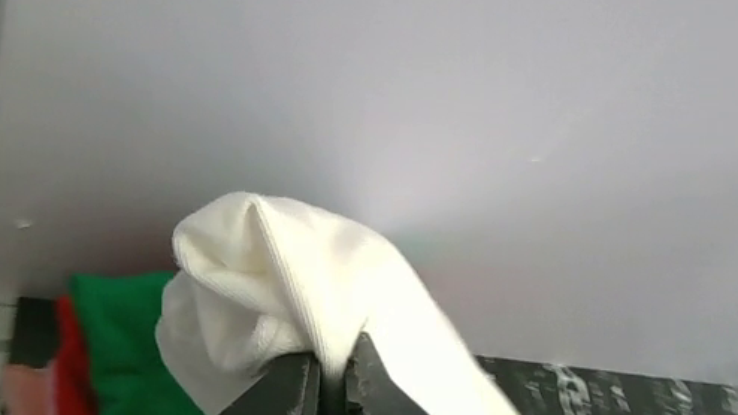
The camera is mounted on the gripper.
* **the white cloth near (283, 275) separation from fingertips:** 0.039 m.
